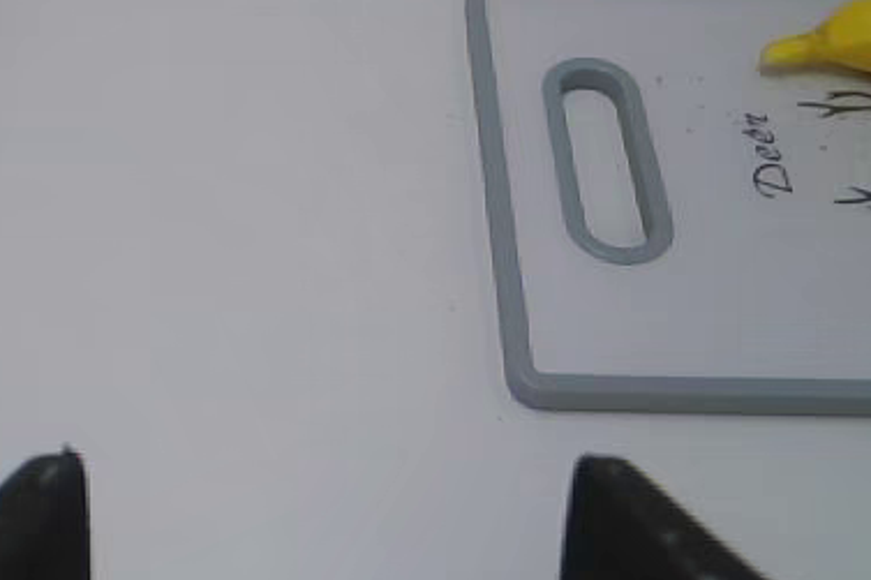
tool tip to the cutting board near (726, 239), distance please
The fingertips are 34.2 cm from the cutting board near (726, 239).
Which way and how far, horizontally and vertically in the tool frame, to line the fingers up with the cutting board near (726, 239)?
In the gripper's own frame, pointing the fingers straight at the cutting board near (726, 239) calls for a shift of 15.3 cm to the right and 7.4 cm down.
